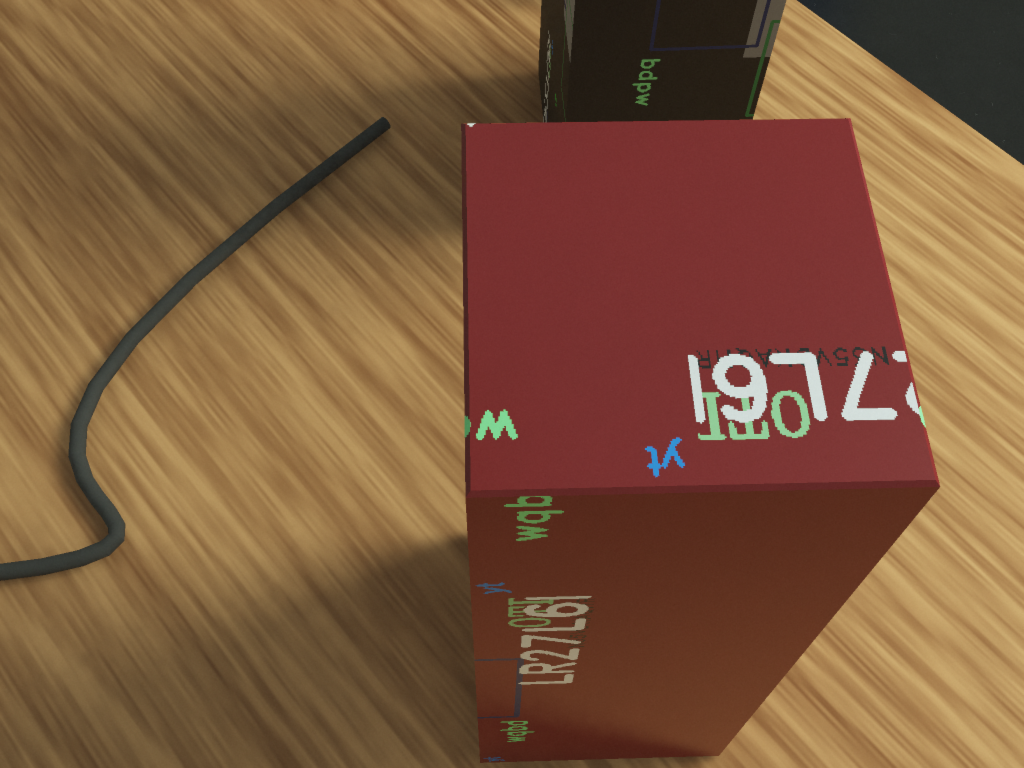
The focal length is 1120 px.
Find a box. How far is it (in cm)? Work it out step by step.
Position in the image: (671, 423)
Edge pixels: (465, 443), (927, 436)
Size in the image = sqrt((927 - 465)^2 + (443 - 436)^2) = 462 px
Physical size ≈ 7.0 cm
Depth = focal length * physical size / size in the image = 1120 * 7.0 / 462 = 17.0 cm
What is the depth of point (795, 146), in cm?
19.7
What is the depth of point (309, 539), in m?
0.361
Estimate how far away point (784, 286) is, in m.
0.182
